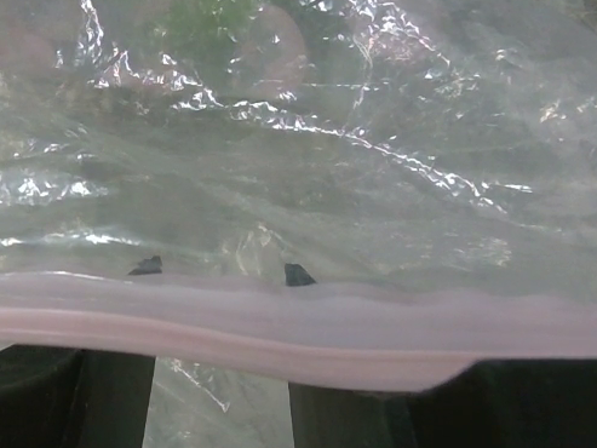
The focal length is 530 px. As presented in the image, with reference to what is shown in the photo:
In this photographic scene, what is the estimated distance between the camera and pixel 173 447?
21.7cm

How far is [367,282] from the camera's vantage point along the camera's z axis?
0.684 feet

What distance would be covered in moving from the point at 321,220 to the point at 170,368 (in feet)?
0.29

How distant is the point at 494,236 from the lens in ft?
0.70

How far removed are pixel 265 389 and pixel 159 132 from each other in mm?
114

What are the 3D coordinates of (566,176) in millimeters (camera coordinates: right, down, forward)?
(103, -19, 215)

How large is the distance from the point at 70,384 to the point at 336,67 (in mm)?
179

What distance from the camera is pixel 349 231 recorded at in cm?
21.4

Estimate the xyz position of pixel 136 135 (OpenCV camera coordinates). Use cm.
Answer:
(-6.7, -3.6, 20.8)

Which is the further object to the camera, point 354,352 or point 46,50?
point 46,50

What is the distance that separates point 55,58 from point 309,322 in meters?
0.17

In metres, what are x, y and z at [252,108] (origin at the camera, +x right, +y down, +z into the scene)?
(-0.019, -0.048, 0.214)

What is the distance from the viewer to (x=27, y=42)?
20.6cm

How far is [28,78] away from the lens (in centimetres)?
20.3

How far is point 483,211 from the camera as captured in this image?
216 millimetres

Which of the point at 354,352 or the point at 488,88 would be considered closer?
the point at 354,352

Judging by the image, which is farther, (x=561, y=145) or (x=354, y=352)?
(x=561, y=145)

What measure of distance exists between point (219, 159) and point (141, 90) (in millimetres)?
43

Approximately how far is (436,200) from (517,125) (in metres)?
0.04

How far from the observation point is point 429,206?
0.22 meters

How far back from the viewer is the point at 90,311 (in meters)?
0.10
